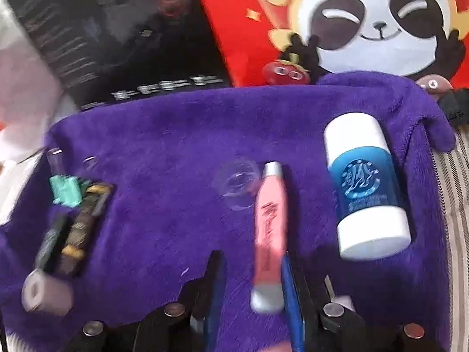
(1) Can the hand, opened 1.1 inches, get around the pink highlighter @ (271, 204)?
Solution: Yes.
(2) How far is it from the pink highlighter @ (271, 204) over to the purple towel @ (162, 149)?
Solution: It comes to 4.3 inches.
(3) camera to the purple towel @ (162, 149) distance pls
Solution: Close to 8.1 inches.
